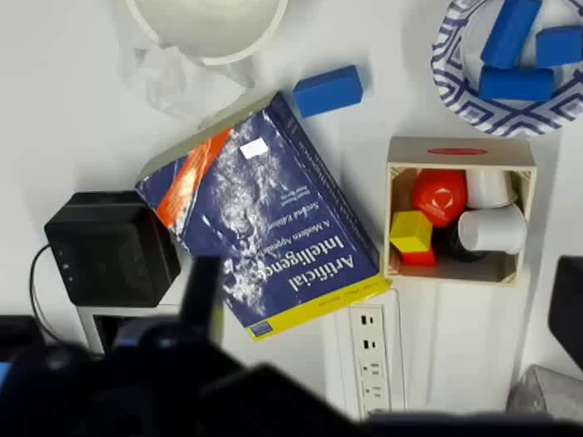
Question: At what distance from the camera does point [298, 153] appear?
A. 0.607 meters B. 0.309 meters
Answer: A

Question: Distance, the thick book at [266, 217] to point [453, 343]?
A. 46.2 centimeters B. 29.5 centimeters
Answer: B

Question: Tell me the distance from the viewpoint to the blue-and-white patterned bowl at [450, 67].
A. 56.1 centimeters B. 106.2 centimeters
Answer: A

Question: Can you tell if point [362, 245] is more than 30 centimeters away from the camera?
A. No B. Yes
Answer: B

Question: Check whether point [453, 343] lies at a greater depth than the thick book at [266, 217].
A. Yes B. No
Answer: A

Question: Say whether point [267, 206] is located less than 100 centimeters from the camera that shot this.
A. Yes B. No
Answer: A

